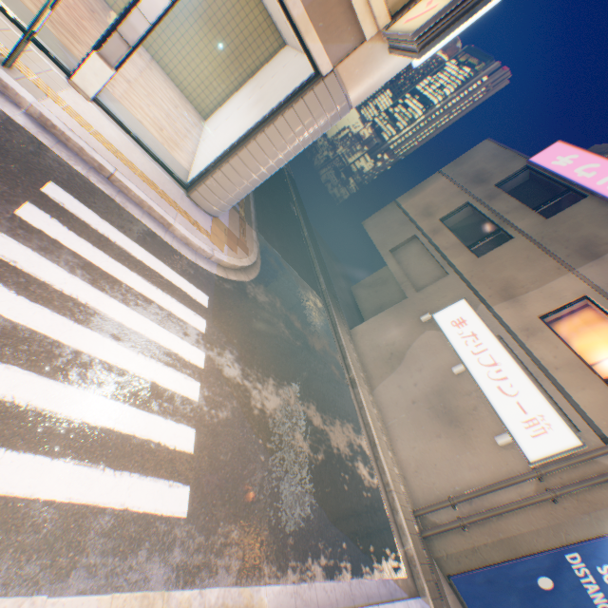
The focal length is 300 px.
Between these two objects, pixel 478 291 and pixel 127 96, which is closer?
pixel 127 96

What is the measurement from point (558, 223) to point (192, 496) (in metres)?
15.8

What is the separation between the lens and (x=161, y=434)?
398cm

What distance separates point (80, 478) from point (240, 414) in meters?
2.73

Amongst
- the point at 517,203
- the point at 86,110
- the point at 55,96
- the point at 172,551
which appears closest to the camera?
the point at 172,551

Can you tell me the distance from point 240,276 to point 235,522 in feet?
19.0

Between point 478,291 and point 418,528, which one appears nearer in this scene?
point 418,528

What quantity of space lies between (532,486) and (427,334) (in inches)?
237

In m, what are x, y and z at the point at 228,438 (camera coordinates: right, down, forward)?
(-1.23, 2.18, 4.93)

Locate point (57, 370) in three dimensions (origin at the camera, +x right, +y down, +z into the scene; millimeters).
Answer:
(-2699, 733, 3328)

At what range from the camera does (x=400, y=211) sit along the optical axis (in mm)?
18609

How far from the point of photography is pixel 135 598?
286 cm

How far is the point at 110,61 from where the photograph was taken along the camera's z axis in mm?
5930

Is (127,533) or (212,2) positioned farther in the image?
(212,2)

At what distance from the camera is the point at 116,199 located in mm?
5703

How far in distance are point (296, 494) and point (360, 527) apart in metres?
2.46

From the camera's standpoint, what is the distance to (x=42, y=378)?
317 centimetres

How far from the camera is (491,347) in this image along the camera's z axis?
11117mm

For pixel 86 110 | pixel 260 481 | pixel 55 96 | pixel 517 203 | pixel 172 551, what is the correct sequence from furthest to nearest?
pixel 517 203
pixel 86 110
pixel 55 96
pixel 260 481
pixel 172 551

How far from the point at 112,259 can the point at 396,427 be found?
1097cm

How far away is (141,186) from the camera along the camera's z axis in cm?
625

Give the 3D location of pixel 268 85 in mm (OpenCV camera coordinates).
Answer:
(-1123, -6875, 9586)

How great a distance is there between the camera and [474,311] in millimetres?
12234
